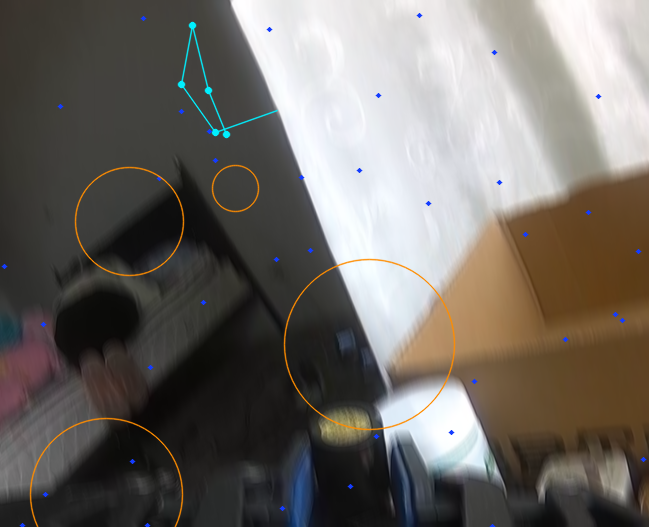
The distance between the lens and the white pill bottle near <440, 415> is 0.2m.
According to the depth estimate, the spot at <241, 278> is 2.4m from the camera.
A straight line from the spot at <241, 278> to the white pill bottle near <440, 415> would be 2.2m long.
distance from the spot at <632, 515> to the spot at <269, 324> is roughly 2.5m
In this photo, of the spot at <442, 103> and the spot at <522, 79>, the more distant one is the spot at <522, 79>.
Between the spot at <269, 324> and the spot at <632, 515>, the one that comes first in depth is the spot at <632, 515>.
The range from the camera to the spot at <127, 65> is 2.2m.
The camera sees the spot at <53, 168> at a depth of 2.8m.
